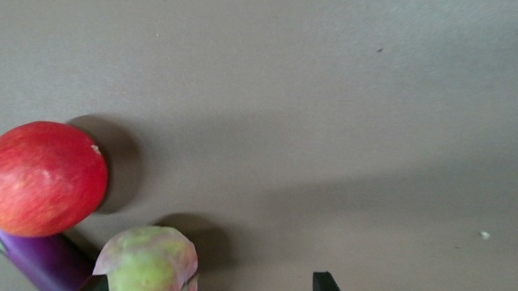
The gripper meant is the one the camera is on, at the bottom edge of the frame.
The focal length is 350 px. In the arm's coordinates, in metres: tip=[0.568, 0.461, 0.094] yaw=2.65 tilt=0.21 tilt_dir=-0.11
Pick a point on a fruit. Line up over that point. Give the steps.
Fruit: pixel (147, 286)
Where the gripper would land: (242, 211)
Gap right in the image ≈ -0.046 m
Gap up in the image ≈ -0.025 m
Image right, in the arm's axes = (cos(yaw), sin(yaw)) = (cos(2.65), sin(2.65)) = (-0.882, 0.472)
Image up, in the arm's axes = (-sin(yaw), cos(yaw)) = (-0.472, -0.882)
Move = gap right · image right + gap up · image up = -0.046 · (-0.882, 0.472) + (-0.025) · (-0.472, -0.882) = (0.052, 0.000) m
Target = tip + move = (0.568, 0.461) + (0.052, 0.000) = (0.620, 0.461) m
Distance to move = √(0.052² + 0.000²) = 0.052 m
Lined up to begin with (within 0.02 m)? 0.052 ≥ 0.02, so no
